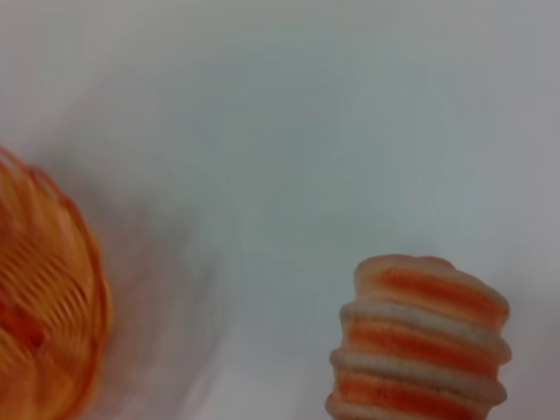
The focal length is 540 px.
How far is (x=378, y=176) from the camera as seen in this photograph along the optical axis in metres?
0.280

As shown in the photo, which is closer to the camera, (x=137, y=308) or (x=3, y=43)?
(x=137, y=308)

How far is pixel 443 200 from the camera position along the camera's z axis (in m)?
0.267

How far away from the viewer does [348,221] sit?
0.899 feet

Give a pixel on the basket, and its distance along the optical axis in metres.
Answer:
(40,307), 0.284 metres

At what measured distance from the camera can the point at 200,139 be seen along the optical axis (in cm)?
31.8

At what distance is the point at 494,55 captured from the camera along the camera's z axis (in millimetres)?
294

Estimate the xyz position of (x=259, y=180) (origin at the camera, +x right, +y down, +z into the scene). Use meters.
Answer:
(-0.011, -0.016, 0.297)

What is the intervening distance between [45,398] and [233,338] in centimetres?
9.8

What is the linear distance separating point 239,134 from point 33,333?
153mm

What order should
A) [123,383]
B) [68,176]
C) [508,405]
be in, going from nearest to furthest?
[508,405] → [123,383] → [68,176]

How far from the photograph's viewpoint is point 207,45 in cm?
34.7

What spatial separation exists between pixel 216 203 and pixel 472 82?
0.153 metres

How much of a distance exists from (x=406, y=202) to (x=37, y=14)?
11.90 inches

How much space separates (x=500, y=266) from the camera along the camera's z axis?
0.811 ft

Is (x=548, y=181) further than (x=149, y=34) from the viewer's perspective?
No

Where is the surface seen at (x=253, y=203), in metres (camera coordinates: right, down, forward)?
(-0.014, -0.004, 0.292)

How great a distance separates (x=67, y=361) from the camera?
274 millimetres
